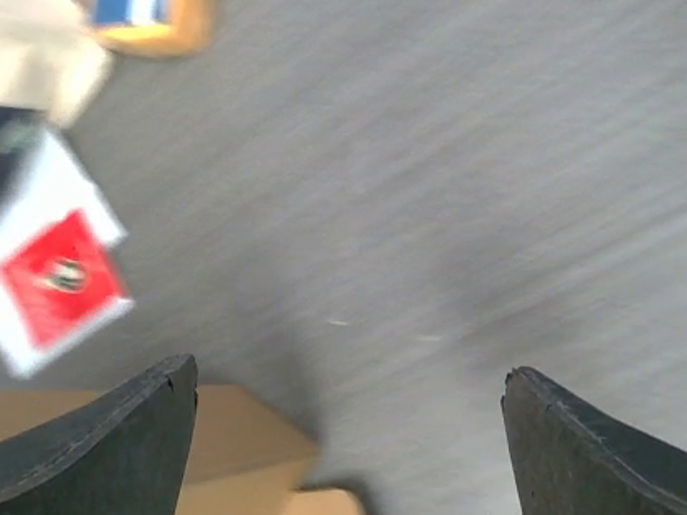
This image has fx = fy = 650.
[request] How far apart, point to point, are pixel (x=682, y=471) and pixel (x=370, y=279)? Answer in cm. Leave out the unit.
[reply] 24.9
[request] camera to pixel (x=30, y=169) distance pls
Answer in cm. Leave out the unit.
[reply] 42.5
[request] Checking: how far is pixel (x=370, y=279) from my camera right now? Answer in cm. Leave out the unit.
[reply] 32.9
[request] Give the depth of pixel (x=578, y=142) relative to the camera. Answer in cm. Leave out the unit.
[reply] 29.4
[request] Need depth of pixel (x=469, y=205) from the camera. Answer in cm. Leave out the unit.
[reply] 31.2
